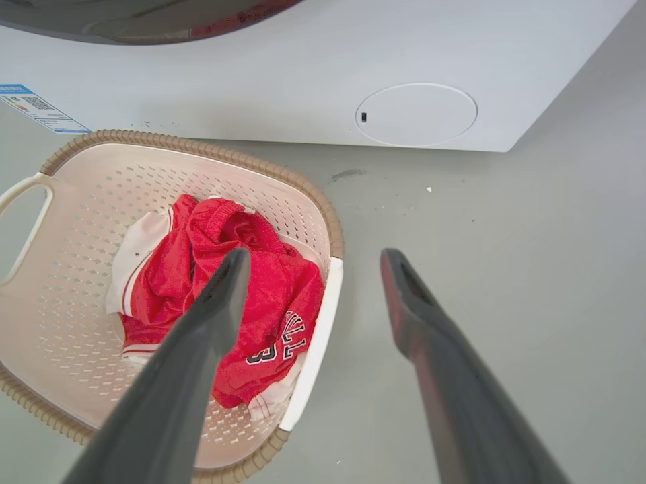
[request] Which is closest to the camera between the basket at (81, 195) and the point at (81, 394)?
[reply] the point at (81, 394)
